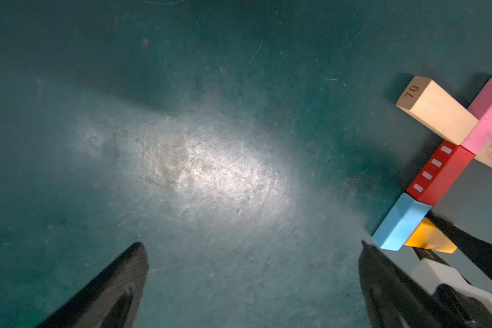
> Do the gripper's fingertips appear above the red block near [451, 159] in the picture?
no
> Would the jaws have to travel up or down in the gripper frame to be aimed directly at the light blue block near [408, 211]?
down
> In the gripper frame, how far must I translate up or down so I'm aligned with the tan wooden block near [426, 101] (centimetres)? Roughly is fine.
up 3 centimetres
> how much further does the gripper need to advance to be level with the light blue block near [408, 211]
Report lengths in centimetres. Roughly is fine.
9 centimetres
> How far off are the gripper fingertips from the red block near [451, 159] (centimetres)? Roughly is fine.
20 centimetres
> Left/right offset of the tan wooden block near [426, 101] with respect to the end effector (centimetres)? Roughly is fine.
right 13 centimetres
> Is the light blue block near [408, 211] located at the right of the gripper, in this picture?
yes
